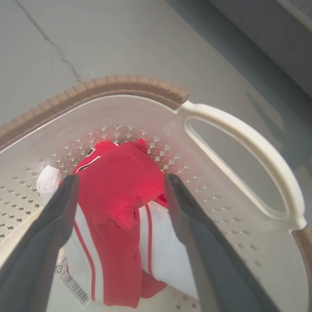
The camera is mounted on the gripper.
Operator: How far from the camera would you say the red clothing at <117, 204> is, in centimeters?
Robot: 17.4 cm
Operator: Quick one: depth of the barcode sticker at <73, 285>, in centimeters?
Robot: 23.3 cm
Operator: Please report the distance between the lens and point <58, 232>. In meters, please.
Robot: 0.072 m
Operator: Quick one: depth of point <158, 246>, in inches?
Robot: 8.7 in
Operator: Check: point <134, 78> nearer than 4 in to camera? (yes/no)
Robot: No
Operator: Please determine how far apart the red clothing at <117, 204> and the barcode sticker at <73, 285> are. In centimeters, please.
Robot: 14.6 cm
